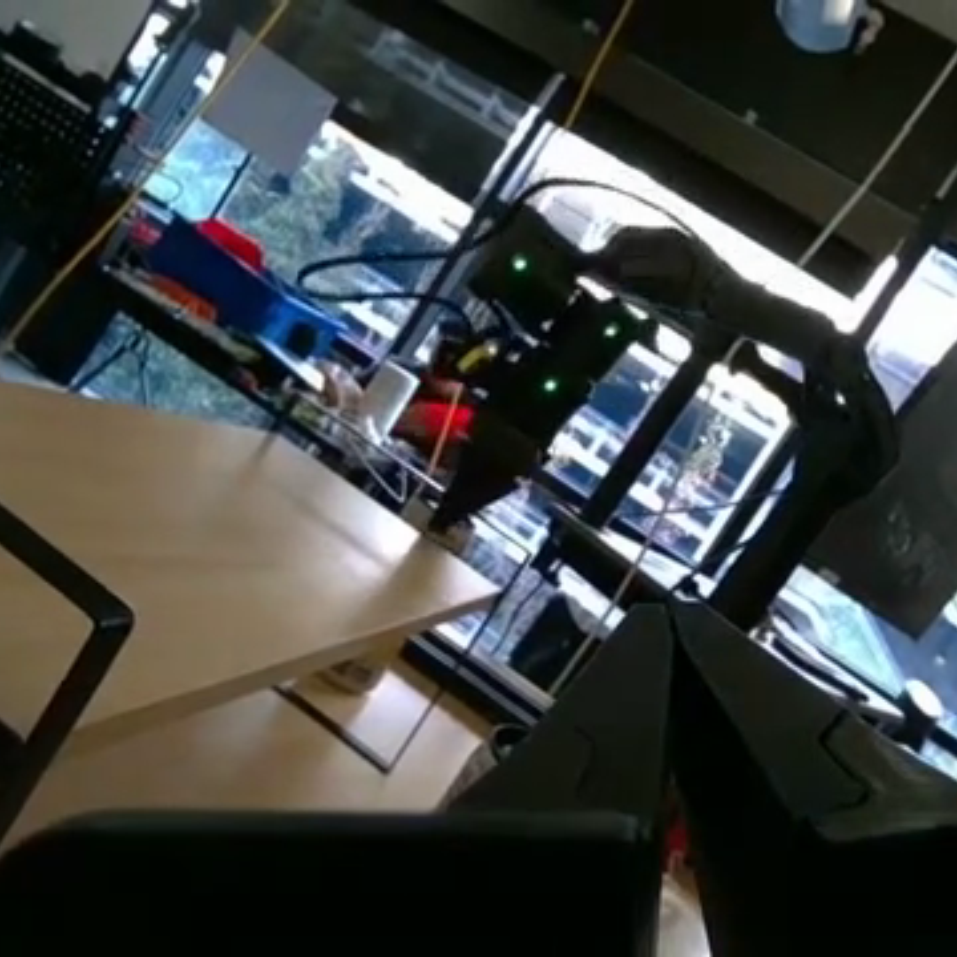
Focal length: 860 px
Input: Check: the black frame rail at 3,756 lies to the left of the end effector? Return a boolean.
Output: true
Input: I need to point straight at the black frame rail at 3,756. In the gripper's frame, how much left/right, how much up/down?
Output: left 131mm; down 58mm
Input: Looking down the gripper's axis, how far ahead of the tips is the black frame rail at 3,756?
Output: ~52mm
